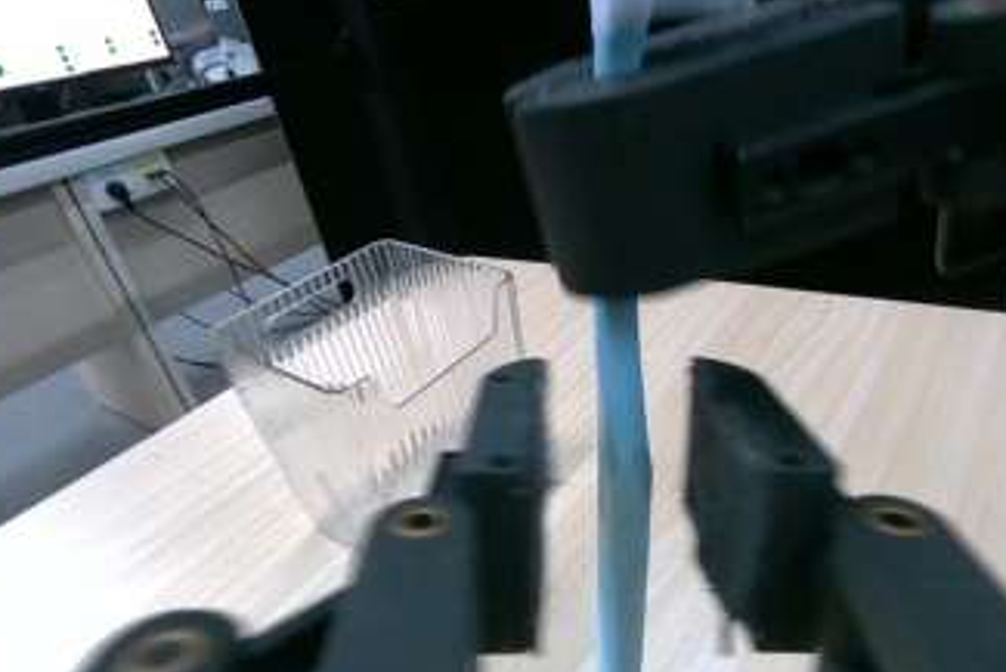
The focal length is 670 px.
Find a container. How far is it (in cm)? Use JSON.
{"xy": [360, 357], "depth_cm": 34.9}
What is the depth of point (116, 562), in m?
0.344
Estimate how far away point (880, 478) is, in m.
0.309
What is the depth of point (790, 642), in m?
0.081
